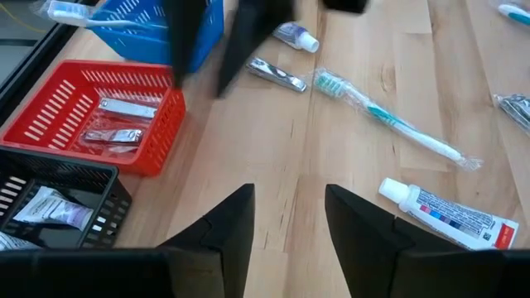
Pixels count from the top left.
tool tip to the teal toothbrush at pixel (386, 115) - 20 cm
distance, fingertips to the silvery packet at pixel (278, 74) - 23 cm
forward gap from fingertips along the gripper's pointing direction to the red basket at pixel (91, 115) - 22 cm
